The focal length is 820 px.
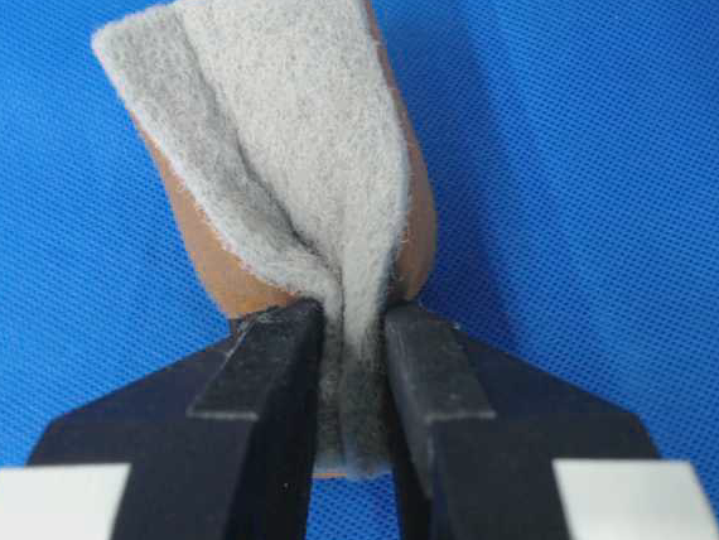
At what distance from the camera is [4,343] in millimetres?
169

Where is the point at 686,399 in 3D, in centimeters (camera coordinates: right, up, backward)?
(7.1, -2.8, -17.8)

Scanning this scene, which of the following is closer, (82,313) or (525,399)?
(525,399)

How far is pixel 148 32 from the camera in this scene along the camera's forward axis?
0.154 m

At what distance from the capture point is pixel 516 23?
19.7cm

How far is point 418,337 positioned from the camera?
115 millimetres

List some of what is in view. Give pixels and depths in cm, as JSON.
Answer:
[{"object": "sponge", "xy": [280, 134], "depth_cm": 15.6}]

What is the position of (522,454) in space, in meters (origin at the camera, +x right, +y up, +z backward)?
(0.016, -0.018, -0.078)

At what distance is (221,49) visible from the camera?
15.7cm

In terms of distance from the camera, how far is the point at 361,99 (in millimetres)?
153

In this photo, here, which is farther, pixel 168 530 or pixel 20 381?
pixel 20 381

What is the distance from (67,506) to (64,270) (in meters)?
0.113

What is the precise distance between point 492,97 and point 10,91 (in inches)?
4.30

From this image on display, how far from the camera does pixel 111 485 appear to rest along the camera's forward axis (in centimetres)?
7.2

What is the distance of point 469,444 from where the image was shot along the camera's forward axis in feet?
0.261

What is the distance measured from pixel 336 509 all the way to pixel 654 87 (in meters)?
0.122

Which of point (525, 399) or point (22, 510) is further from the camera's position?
point (525, 399)
